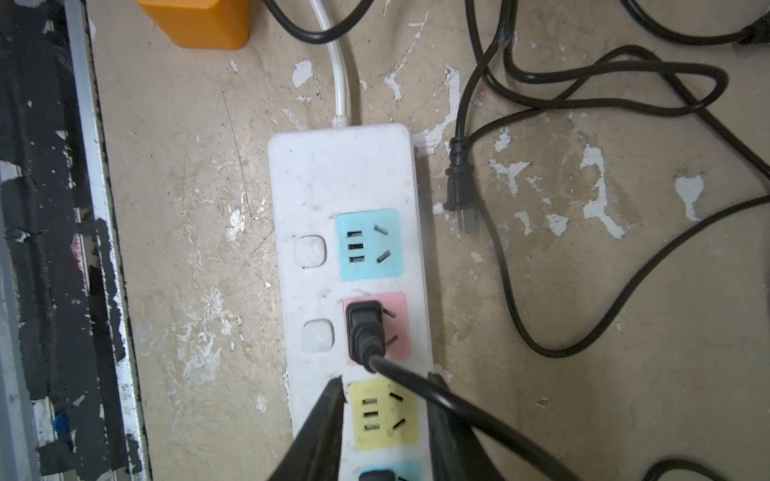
Using the usual image convention with the origin at the top-left corner, which has a smaller row index: the empty blue socket at (368, 243) or the seated plug at (362, 329)?

the empty blue socket

From the camera's view, if a tape measure were pulled out from the gripper to reach the loose plug at (460, 187), which way would it extend, left or right?

right

If the photo were rotated 180 degrees, would the white power strip at (341, 166) be to the right or left of the loose plug at (460, 187)?

right

